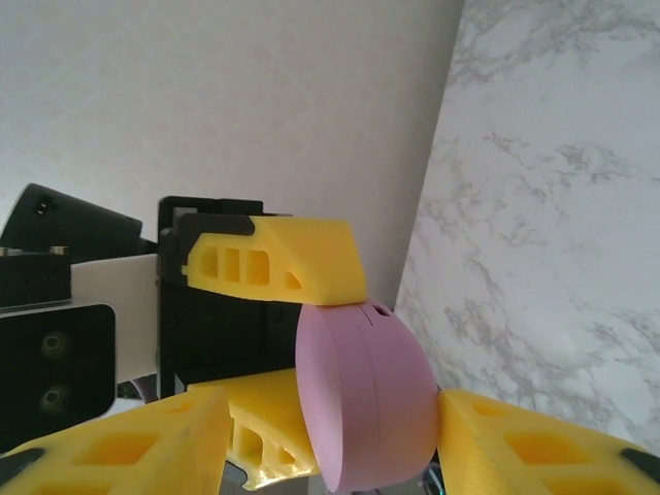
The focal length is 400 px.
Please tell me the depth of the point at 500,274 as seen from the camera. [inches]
about 20.2 in

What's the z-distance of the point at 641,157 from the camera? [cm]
about 35.0 cm

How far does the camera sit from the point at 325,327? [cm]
about 9.3 cm

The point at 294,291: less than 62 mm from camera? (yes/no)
no

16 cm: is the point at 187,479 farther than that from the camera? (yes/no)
no

